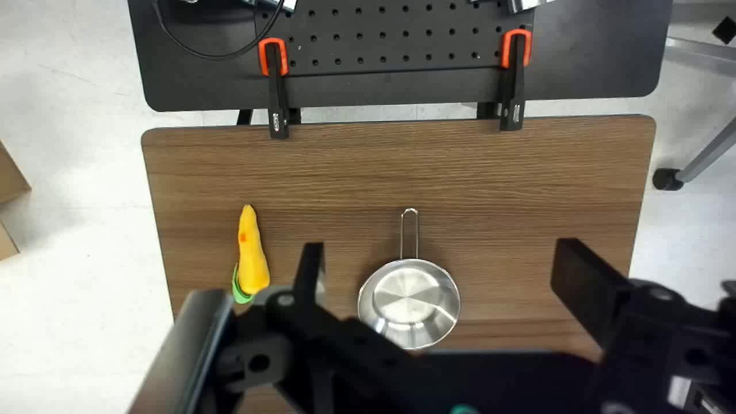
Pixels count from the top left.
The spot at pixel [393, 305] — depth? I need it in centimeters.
about 57.8 centimeters
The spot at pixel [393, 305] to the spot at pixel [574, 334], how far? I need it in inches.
about 10.5 inches
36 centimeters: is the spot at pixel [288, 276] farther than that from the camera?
yes
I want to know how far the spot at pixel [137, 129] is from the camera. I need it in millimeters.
about 1227 millimeters
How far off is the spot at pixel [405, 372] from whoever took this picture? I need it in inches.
about 3.2 inches
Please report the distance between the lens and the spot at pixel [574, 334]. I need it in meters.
about 0.606 meters
